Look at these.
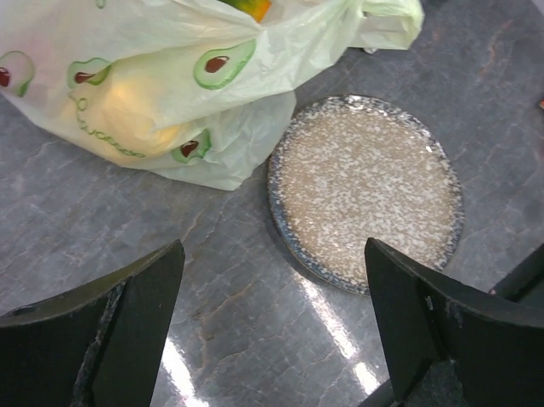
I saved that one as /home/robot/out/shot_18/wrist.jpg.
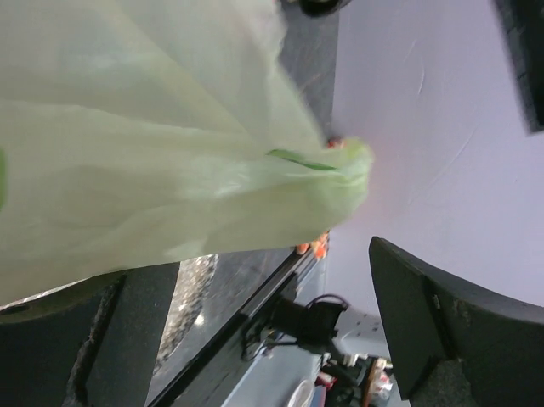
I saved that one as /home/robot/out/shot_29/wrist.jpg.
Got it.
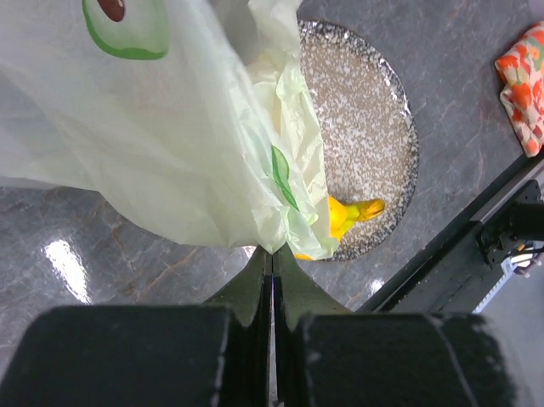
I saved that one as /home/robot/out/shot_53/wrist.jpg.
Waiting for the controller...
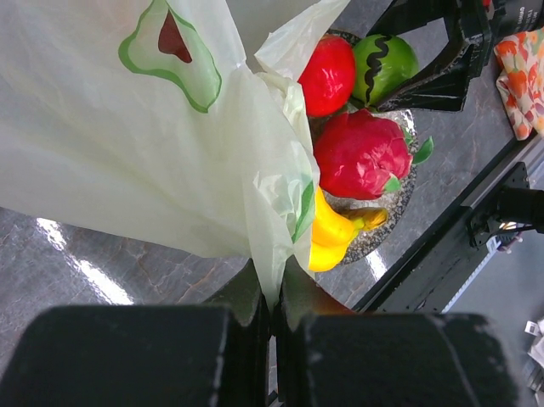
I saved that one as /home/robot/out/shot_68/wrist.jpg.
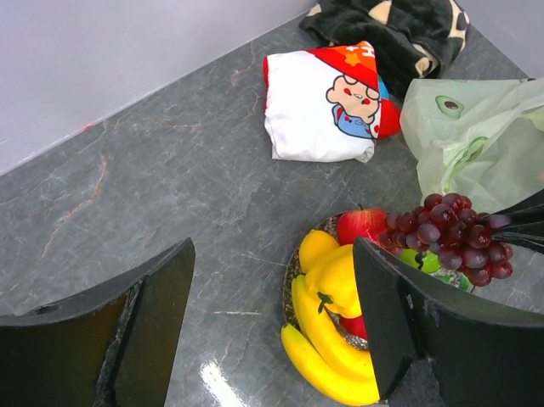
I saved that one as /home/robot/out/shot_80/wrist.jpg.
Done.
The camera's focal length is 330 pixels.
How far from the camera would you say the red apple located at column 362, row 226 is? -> 45.2 centimeters
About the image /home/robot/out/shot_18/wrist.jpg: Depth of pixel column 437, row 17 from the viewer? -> 57.5 centimeters
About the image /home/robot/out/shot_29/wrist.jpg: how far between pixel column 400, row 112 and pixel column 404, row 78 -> 6.6 centimeters
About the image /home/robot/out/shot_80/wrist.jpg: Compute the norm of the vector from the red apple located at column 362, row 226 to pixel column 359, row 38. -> 35.1 centimeters
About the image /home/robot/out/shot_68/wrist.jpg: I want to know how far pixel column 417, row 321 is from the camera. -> 3.3 centimeters
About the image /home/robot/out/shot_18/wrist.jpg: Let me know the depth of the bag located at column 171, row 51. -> 27.2 centimeters
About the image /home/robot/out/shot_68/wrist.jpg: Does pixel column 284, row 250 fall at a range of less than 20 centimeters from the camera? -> Yes
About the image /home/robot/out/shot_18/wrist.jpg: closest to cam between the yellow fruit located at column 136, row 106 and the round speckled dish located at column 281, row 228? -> The yellow fruit
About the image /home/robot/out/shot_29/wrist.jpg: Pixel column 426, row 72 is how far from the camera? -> 63.7 centimeters
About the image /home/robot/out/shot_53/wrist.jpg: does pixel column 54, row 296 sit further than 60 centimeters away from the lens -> No
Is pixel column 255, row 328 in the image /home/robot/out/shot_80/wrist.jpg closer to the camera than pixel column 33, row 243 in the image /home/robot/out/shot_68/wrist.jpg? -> No
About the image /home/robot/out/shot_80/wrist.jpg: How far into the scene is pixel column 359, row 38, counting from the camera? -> 58.5 centimeters
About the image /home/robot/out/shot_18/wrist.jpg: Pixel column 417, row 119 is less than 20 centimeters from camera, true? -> No
